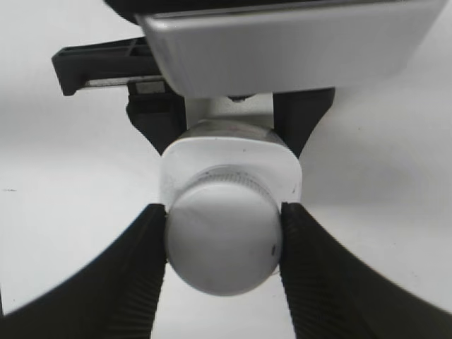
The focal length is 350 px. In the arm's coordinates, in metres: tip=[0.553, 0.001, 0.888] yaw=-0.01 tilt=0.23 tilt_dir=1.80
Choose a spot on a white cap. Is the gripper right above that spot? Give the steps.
White cap: at (223, 241)
Spot straight below the gripper: (224, 229)
Gap right in the image: about 0.001 m
Gap up in the image: about 0.001 m
Image right, in the arm's axes = (cos(yaw), sin(yaw)) = (cos(-0.01), sin(-0.01)) = (1.000, -0.010)
Image up, in the arm's axes = (-sin(yaw), cos(yaw)) = (0.010, 1.000)
Move = gap right * image right + gap up * image up = 0.001 * (1.000, -0.010) + 0.001 * (0.010, 1.000) = (0.001, 0.001) m
New position = tip + move = (0.553, 0.001) + (0.001, 0.001) = (0.554, 0.002) m
Distance to move = sqrt(0.001^2 + 0.001^2) = 0.001 m
Lined up (within 0.02 m)? 0.001 < 0.02, so yes
